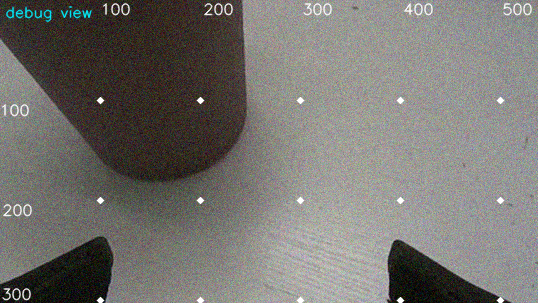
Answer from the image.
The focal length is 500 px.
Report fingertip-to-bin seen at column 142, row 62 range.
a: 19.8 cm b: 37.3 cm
a: 19.8 cm
